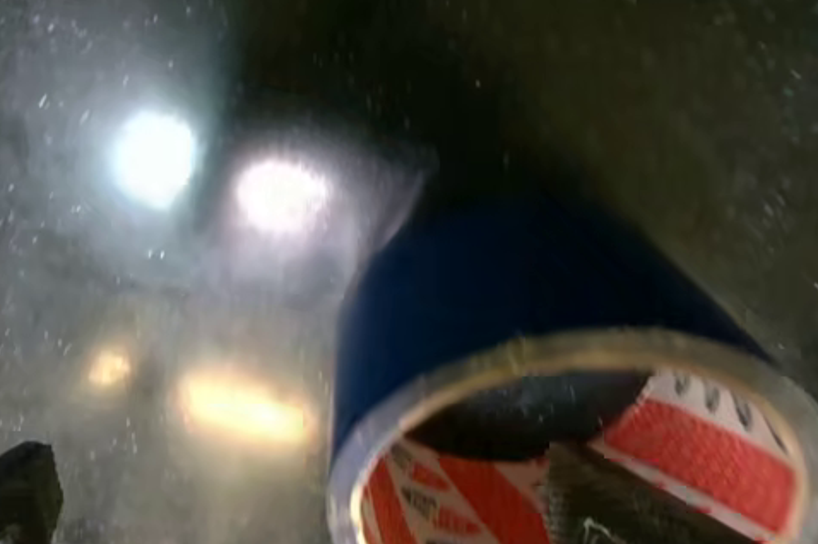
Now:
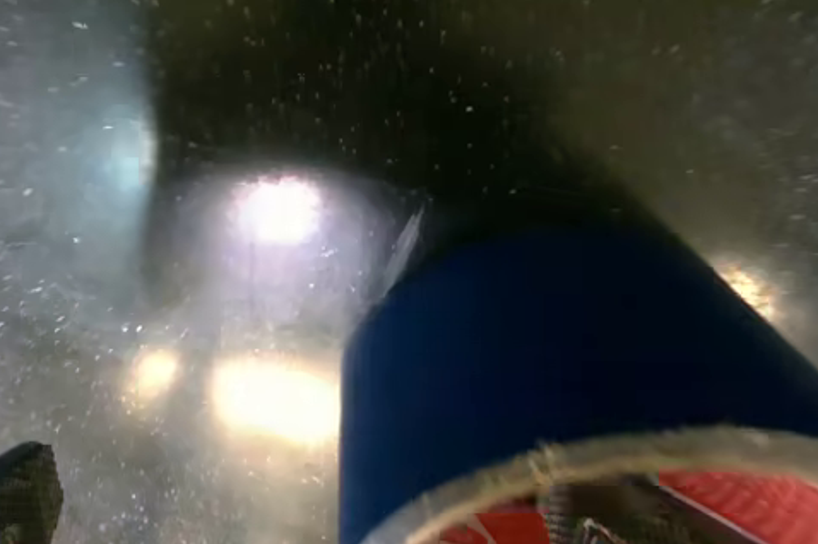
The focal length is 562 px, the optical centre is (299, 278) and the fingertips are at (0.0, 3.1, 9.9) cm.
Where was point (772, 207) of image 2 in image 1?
[714, 198]
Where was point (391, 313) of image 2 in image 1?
[391, 258]
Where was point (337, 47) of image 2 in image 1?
[372, 15]
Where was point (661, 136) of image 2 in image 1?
[629, 124]
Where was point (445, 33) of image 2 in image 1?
[466, 14]
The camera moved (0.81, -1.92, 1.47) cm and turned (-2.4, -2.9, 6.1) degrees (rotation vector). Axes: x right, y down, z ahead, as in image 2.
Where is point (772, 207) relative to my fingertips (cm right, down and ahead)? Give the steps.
Match in image 1: (714, 198)
Lens distortion: small
With the camera's turn undone = (714, 198) rotated by (2.4, 2.9, -6.1) degrees = (751, 123)
Disparity in y = 123 − 207 = -84 px
Pixels from centre = 123 − 278 = -155 px
Depth = (focal length × move down − pixels from centre × move ahead) / disparity = (562 × (-1.92) − (-155) × 1.47) / (-84) = (-1079.04 − (-227.85)) / (-84) = -851.19 / (-84) = 10.1 cm
Right of the camera = (x − centre x) × depth / focal length = (772 − 299) × 10.1 / 562 = 8.5 cm
Down from the camera = (y − centre y) × depth / focal length = (207 − 278) × 10.1 / 562 = -1.3 cm
Offset = (right, down, depth) − fingertips = (8.5, -1.3, 10.1) − (0.0, 3.1, 9.9) = (8.5, -4.4, 0.2) cm
If I closed now, would that point be between the fingertips? no
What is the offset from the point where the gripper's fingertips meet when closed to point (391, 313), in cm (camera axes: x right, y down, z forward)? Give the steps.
Match in image 1: (391, 258)
Lens distortion: small
With the camera's turn undone = (391, 258) rotated by (2.4, 2.9, -6.1) degrees = (417, 223)
Disparity in y = 223 − 313 = -90 px
Pixels from centre = 223 − 278 = -55 px
Depth = (focal length × move down − pixels from centre × move ahead) / disparity = (562 × (-1.92) − (-55) × 1.47) / (-90) = (-1079.04 − (-80.85)) / (-90) = -998.19 / (-90) = 11.1 cm
Right of the camera = (x − centre x) × depth / focal length = (391 − 299) × 11.1 / 562 = 1.8 cm
Down from the camera = (y − centre y) × depth / focal length = (313 − 278) × 11.1 / 562 = 0.7 cm
Offset = (right, down, depth) − fingertips = (1.8, 0.7, 11.1) − (0.0, 3.1, 9.9) = (1.8, -2.4, 1.2) cm
If I closed now, would that point be between the fingertips? no
